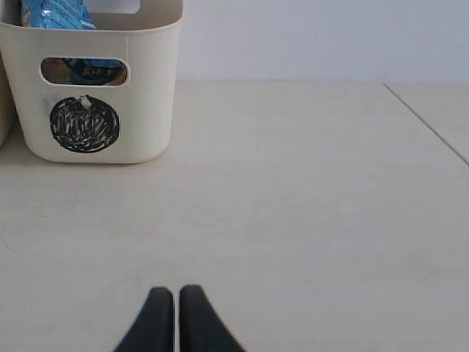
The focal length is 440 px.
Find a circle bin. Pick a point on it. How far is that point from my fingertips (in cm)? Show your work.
Where the fingertips would meet: at (176, 315), depth ≈ 12.0 cm
Circle bin: at (73, 124), depth ≈ 43.5 cm
Ahead = object depth - fingertip depth = 43.5 - 12.0 = 31.5 cm
Right of the fingertips ≈ -10.2 cm
Down from the fingertips ≈ -10.4 cm
Total distance = √(ahead² + right² + down²) = √(31.5² + (-10.2)² + (-10.4)²) = 34.7 cm
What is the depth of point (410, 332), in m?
0.31
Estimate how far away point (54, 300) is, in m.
0.32
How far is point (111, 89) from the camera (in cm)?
41.3
